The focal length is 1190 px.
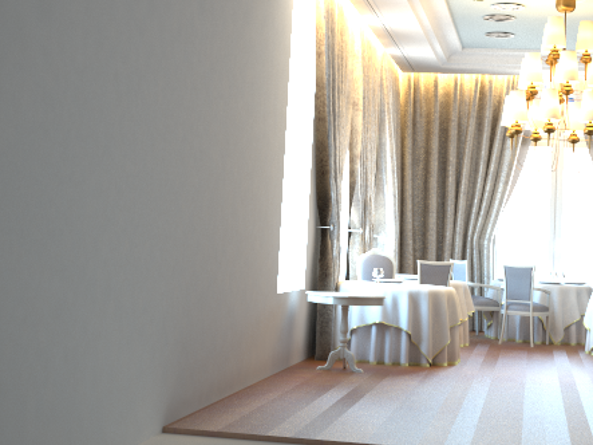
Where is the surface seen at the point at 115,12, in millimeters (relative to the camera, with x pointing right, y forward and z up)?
(-1039, 6769, 1203)

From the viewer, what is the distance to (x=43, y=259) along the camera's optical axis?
600cm

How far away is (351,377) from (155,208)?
4.44 meters

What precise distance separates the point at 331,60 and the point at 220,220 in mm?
4281

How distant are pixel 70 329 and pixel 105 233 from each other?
2.16 feet

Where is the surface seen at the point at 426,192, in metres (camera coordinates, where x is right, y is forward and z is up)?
(2.07, 18.94, 0.48)

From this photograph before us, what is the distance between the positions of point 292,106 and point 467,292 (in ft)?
14.6

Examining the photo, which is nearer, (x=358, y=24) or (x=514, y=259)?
(x=358, y=24)

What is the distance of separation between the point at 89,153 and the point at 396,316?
22.9 ft

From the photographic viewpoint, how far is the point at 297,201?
12.9 metres

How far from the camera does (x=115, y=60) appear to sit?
6819 mm

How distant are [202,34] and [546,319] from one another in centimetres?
960

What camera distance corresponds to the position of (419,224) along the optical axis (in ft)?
63.0

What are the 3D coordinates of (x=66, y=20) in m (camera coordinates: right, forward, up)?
(-1.19, 6.08, 1.04)

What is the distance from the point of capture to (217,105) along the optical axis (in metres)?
9.02

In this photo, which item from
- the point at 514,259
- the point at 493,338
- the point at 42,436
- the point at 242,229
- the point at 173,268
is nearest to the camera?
the point at 42,436

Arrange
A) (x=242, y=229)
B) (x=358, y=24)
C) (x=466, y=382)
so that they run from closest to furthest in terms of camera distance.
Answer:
(x=242, y=229) < (x=466, y=382) < (x=358, y=24)

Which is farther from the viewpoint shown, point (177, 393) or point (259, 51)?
point (259, 51)

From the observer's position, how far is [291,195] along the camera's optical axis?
12910 millimetres

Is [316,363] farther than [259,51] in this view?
Yes

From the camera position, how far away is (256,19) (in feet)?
33.1

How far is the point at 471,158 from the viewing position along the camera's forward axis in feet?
62.3

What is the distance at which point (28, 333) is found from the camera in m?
5.89
